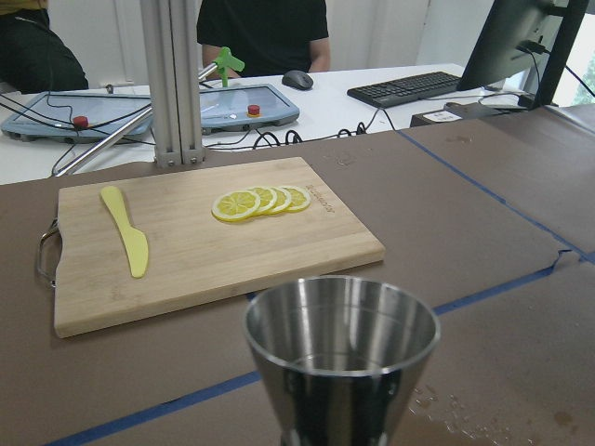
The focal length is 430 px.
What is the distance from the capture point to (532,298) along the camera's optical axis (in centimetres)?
45.2

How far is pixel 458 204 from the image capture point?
0.599 metres

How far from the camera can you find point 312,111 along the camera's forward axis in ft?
3.743

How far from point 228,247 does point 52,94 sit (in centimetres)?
83.4

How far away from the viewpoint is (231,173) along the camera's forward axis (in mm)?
593

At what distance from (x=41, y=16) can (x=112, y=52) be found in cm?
89.4

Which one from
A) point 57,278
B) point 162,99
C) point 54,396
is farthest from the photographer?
point 162,99

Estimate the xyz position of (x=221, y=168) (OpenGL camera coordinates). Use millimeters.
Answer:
(-107, 79, -604)

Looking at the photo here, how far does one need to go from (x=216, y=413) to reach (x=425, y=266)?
27.6cm

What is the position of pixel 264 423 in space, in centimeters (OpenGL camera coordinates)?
(-2.5, -14.7, -32.1)

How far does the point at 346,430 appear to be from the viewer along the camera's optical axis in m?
0.103

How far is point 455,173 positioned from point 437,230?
0.573 ft

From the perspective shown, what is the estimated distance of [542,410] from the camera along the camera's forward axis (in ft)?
1.126

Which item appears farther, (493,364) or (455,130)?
(455,130)

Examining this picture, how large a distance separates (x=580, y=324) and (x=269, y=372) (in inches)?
17.20

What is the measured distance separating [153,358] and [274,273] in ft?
0.446

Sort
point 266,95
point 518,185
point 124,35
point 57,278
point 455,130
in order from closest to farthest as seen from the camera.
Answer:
point 57,278 → point 518,185 → point 455,130 → point 266,95 → point 124,35

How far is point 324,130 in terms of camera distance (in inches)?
41.03

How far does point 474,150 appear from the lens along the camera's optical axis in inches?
29.67

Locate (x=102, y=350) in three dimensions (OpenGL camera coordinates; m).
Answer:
(-0.165, -0.106, -0.365)

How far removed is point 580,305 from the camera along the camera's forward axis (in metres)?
0.447

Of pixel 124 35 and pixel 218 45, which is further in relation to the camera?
pixel 124 35

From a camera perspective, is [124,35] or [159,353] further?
[124,35]
